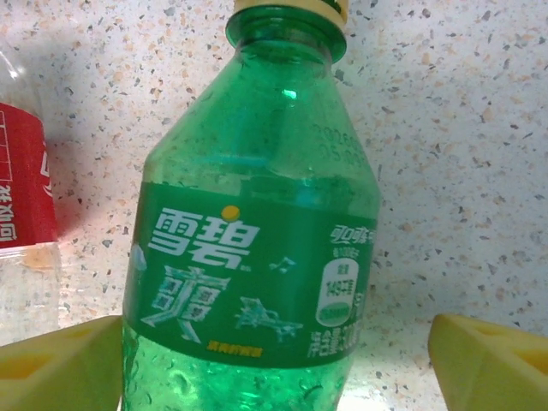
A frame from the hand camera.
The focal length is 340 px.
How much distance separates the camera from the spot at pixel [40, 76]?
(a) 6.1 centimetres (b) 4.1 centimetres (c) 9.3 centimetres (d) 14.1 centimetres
(d)
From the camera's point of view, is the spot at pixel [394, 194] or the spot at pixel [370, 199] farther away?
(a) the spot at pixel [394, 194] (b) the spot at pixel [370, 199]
(a)
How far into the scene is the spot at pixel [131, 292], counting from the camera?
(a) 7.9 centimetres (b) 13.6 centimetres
(a)
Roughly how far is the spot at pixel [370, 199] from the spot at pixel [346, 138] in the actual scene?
1.6 centimetres
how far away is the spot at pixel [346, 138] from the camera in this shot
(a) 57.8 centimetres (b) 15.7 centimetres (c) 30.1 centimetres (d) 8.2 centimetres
(d)
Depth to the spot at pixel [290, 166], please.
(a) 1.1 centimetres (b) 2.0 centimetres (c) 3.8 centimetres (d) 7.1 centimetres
(d)
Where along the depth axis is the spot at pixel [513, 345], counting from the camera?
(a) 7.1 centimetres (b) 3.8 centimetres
(a)
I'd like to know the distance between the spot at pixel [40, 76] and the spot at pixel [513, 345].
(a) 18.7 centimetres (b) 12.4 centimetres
(a)
